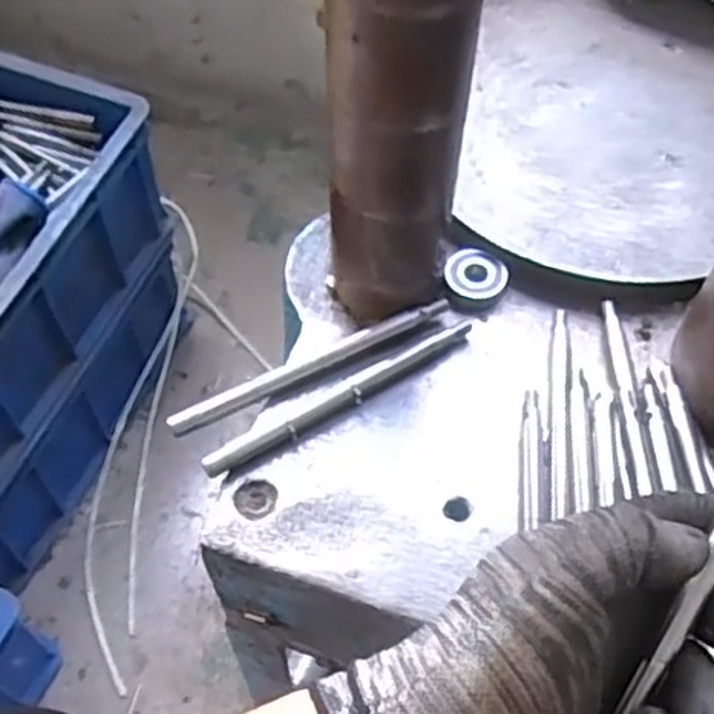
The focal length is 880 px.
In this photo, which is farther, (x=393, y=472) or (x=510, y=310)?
(x=510, y=310)

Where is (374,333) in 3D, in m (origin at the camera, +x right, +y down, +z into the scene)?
(0.010, -0.011, 0.487)

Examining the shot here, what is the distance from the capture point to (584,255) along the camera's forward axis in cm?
51.0

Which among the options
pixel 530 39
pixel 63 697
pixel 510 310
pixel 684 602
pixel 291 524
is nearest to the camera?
pixel 684 602

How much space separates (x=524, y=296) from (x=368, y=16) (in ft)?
0.656

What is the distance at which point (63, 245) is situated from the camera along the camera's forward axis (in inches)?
30.08

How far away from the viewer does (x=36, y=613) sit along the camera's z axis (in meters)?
0.841

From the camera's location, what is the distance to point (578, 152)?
556 mm

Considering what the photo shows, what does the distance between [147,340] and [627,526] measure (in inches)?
28.90

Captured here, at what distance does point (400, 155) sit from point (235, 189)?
0.760 metres

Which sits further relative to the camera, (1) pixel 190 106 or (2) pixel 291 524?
(1) pixel 190 106

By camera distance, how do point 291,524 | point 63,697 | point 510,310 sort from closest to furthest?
1. point 291,524
2. point 510,310
3. point 63,697

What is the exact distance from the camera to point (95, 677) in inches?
32.07

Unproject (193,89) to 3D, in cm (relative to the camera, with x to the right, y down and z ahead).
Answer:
(-21.6, -34.6, 124.5)

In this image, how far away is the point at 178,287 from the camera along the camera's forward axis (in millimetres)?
965

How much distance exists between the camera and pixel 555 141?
0.561 metres

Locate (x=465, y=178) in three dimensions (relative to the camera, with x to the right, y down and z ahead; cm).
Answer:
(6.3, -10.1, 53.6)

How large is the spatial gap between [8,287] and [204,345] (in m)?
0.318

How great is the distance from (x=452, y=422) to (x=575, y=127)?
0.712 feet

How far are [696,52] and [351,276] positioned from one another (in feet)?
0.943

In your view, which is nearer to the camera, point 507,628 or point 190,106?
point 507,628

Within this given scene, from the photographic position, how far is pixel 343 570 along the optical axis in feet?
1.369

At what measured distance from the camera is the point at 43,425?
81.6cm
